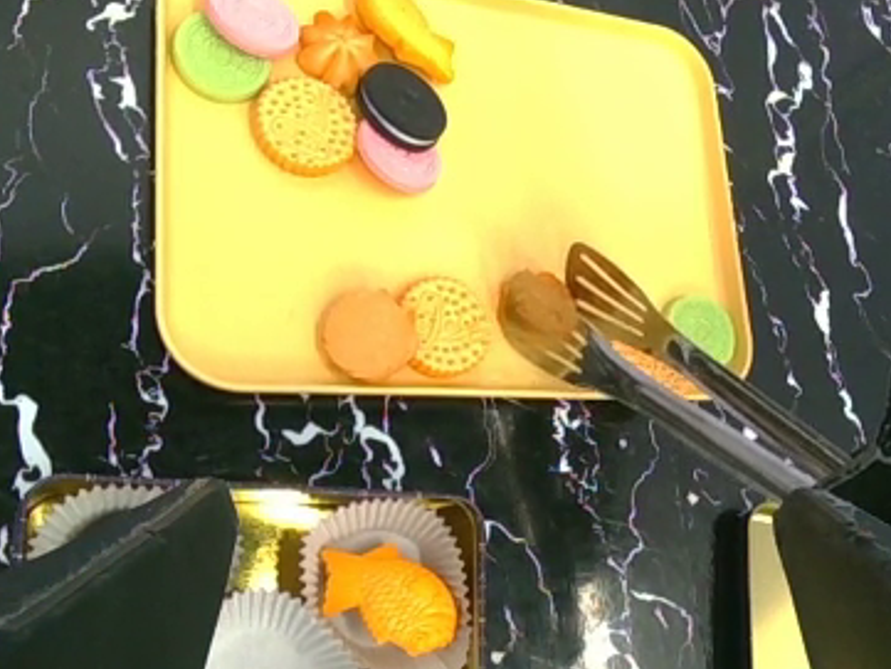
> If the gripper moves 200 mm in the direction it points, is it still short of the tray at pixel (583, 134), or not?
yes
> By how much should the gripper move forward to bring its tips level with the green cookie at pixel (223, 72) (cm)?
30.8
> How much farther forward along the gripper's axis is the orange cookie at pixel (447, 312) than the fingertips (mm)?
236
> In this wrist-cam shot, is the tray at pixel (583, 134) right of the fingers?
yes
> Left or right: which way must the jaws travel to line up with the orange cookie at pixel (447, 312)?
left
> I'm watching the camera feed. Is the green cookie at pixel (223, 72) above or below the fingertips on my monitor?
above
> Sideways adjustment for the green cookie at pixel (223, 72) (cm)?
13.4 to the left
